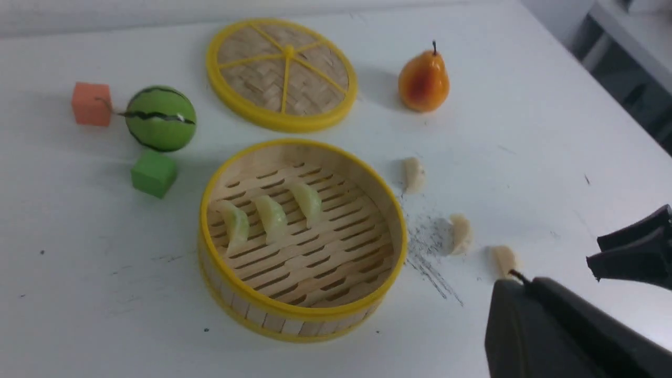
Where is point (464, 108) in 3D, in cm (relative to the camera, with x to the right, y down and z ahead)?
(20.9, -14.4, 78.8)

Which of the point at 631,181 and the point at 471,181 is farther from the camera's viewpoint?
the point at 631,181

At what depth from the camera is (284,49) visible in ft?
2.26

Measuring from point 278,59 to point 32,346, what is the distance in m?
0.46

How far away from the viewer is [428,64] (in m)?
0.69

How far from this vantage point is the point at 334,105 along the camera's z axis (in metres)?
0.67

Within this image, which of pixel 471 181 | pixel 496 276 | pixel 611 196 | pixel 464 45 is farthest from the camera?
pixel 464 45

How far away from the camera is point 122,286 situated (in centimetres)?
46.9

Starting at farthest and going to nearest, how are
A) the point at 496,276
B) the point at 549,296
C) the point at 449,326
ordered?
1. the point at 496,276
2. the point at 449,326
3. the point at 549,296

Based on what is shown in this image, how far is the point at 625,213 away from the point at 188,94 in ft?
2.22

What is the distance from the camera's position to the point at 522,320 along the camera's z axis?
9.6 centimetres

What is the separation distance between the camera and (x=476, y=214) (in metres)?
0.66

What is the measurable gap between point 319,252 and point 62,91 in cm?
37.8

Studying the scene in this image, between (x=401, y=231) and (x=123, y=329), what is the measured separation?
0.29m

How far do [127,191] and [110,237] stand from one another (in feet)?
0.20

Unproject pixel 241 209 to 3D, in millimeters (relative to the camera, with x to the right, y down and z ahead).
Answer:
(-106, 16, 517)

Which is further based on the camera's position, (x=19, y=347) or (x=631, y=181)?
(x=631, y=181)

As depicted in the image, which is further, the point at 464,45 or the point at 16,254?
the point at 464,45

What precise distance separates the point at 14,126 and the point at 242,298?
34.3cm

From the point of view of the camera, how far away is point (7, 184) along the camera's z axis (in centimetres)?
49.9

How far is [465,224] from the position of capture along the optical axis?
0.62 metres

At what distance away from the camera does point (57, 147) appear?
540 millimetres

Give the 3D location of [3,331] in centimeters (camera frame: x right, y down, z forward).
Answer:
(-29.5, 12.1, 41.8)
